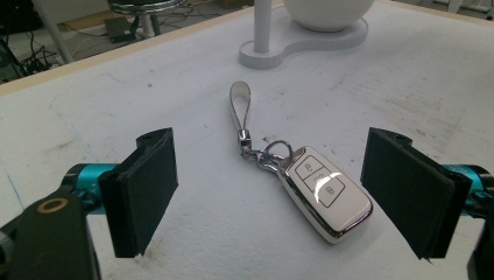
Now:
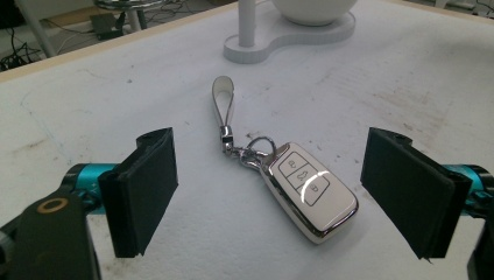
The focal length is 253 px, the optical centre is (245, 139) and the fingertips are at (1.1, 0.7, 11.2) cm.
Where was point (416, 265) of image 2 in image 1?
[428, 266]
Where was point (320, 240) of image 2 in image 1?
[336, 241]
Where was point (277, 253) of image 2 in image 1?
[295, 252]
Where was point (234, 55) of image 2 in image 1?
[250, 60]
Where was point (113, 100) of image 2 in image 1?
[135, 104]
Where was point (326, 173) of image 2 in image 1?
[339, 175]
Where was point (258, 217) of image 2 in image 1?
[275, 217]
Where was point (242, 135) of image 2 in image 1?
[258, 139]
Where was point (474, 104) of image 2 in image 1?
[488, 111]
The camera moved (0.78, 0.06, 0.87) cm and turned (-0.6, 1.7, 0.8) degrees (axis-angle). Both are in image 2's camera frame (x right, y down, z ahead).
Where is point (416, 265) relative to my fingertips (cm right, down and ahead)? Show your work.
Same point in image 1: (428, 266)
Lens distortion: small
With the camera's turn undone = (428, 266) rotated by (0.6, -1.7, -0.8) degrees = (418, 258)
Shift in y = 258 - 265 = -7 px, too small to triangulate
Estimated depth ≈ 13.8 cm
Right of the camera = (x - centre x) * depth / focal length = (416 - 245) * 13.8 / 253 = 9.3 cm
Down from the camera = (y - centre y) * depth / focal length = (265 - 139) * 13.8 / 253 = 6.9 cm
From the fingertips = (right, down, depth) - fingertips = (9.3, 6.9, 13.8) - (1.1, 0.7, 11.2) = (8.2, 6.2, 2.6) cm
Would closing now pinch that exact spot? no
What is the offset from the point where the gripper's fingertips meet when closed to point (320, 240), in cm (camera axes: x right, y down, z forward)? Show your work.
Same point in image 1: (336, 241)
Lens distortion: small
With the camera's turn undone = (336, 241) rotated by (0.6, -1.7, -0.8) degrees = (329, 236)
Shift in x = 329 - 320 = 9 px, too small to triangulate
Estimated depth ≈ 14.1 cm
Right of the camera = (x - centre x) * depth / focal length = (320 - 245) * 14.1 / 253 = 4.2 cm
Down from the camera = (y - centre y) * depth / focal length = (240 - 139) * 14.1 / 253 = 5.6 cm
From the fingertips = (right, down, depth) - fingertips = (4.2, 5.6, 14.1) - (1.1, 0.7, 11.2) = (3.1, 4.9, 2.9) cm
Would closing now pinch that exact spot? no
